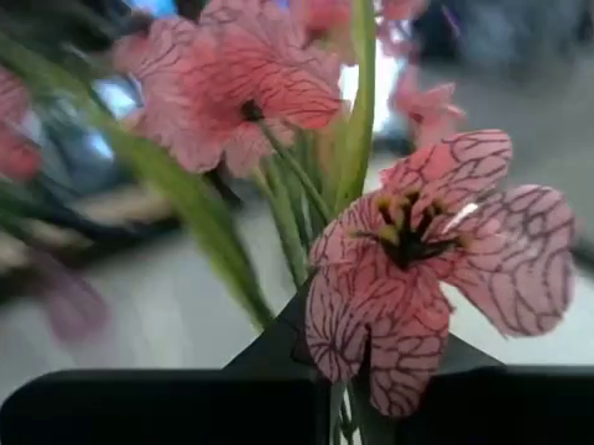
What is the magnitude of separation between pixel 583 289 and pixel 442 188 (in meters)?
0.555

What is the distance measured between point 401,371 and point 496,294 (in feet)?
0.074

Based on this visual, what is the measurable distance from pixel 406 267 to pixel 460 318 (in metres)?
0.463

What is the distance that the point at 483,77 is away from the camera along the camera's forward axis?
3.063 meters

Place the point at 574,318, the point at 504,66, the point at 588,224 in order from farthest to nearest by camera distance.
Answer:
the point at 504,66, the point at 588,224, the point at 574,318

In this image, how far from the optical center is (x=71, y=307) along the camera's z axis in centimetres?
55.8

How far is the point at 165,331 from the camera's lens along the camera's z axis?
514mm

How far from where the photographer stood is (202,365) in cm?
47.2

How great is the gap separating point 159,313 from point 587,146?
2.563 meters

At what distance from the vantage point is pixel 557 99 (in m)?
2.679

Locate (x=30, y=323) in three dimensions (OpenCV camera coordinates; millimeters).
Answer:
(-354, 134, 541)

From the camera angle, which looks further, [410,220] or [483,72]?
[483,72]

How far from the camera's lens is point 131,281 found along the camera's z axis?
58.6cm

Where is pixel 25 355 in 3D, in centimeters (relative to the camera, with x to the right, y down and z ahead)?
(-33.6, 16.5, 50.5)

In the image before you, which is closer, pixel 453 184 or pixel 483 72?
pixel 453 184

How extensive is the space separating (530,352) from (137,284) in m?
0.512

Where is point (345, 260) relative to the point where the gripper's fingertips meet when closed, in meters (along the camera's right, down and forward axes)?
(-0.004, -0.010, -0.034)

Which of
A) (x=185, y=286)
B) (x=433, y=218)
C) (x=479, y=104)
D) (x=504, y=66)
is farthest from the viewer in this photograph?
(x=504, y=66)

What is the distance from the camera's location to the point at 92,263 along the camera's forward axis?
61.1cm

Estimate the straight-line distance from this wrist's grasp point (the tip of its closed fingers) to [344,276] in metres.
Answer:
0.035

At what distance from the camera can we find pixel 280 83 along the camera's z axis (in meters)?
0.120

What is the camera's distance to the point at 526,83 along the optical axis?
292.1 cm

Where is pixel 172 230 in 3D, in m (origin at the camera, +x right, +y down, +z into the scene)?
(-0.197, 0.013, 0.646)

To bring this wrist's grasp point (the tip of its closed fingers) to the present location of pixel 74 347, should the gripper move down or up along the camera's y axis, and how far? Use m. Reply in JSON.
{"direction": "down", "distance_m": 0.139}

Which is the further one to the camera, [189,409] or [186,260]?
[186,260]

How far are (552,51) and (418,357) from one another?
3.922 metres

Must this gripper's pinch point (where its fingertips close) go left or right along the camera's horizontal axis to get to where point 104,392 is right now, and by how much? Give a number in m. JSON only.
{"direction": "left", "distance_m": 0.030}
